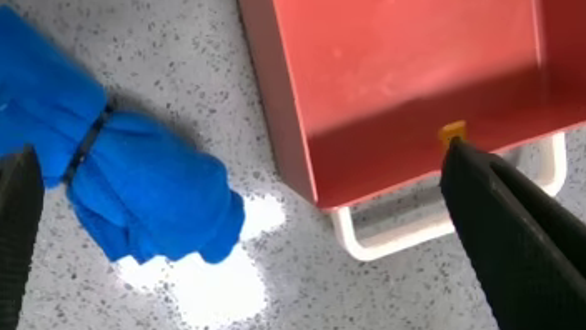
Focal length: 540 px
the handle seen at <413, 230> distance from lens = 33.9 centimetres.
the blue cloth seen at <94, 162> distance from lens = 24.8 centimetres.
the point at <39, 272> distance from lens = 29.3 centimetres.
the point at <445, 307> distance from lens = 39.4 centimetres.
the point at <510, 75> distance from lens = 38.0 centimetres.
the point at <395, 270> distance from lens = 37.6 centimetres.
the point at <437, 302> camera distance = 39.1 centimetres.
the point at <232, 205> distance from lens = 28.1 centimetres.
